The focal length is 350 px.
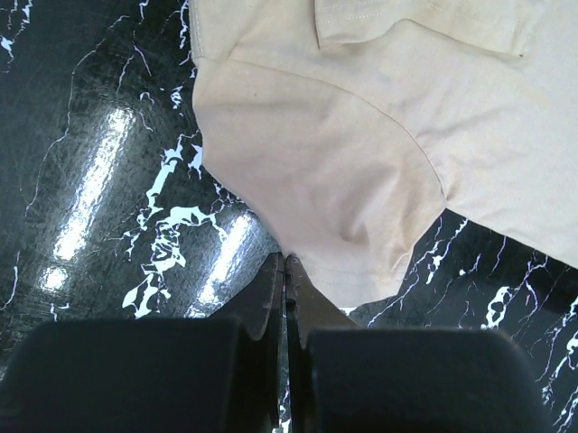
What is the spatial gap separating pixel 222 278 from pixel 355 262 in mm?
98

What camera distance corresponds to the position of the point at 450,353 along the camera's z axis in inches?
1.25

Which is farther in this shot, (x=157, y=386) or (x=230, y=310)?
(x=230, y=310)

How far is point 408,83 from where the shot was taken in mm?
250

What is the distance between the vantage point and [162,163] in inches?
8.70

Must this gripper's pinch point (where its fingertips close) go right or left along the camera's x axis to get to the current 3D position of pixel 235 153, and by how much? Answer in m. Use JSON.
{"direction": "left", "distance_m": 0.034}

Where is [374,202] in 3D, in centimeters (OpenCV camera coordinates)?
(6.1, -1.3, 25.7)

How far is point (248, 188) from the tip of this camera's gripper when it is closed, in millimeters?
101

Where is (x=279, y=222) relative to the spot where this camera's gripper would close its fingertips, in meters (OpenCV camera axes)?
(-0.006, -0.017, 0.098)

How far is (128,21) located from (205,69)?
48 mm

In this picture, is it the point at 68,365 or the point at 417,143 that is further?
the point at 417,143

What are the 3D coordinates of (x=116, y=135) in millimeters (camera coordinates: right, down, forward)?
(-105, -51, 210)

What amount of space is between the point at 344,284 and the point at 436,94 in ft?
0.51

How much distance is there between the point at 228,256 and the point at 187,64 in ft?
0.41

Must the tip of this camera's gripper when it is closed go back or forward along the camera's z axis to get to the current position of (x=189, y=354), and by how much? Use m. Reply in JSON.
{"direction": "back", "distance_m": 0.108}

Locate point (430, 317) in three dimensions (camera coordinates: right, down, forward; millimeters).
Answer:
(124, 87, 311)

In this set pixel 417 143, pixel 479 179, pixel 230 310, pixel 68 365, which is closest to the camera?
pixel 68 365

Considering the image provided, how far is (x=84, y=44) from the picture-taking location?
0.20 meters

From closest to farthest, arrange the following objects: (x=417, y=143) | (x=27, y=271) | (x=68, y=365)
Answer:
(x=68, y=365) → (x=27, y=271) → (x=417, y=143)

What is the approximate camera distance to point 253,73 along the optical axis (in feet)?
0.72

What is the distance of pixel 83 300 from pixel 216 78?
0.548 ft

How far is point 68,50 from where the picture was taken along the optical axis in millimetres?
193

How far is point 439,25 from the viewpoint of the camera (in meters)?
0.24

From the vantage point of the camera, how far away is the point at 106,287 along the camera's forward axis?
0.23 metres

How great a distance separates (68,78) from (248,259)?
15.5 centimetres

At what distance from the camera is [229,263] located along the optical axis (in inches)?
9.81

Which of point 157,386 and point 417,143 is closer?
point 157,386
